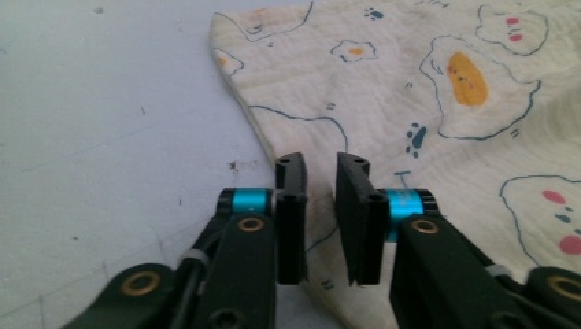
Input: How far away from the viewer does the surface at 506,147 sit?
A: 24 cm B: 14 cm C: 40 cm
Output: B
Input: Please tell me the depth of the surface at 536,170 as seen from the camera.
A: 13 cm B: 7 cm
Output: A
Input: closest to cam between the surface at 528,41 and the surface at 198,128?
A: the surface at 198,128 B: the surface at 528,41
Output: A
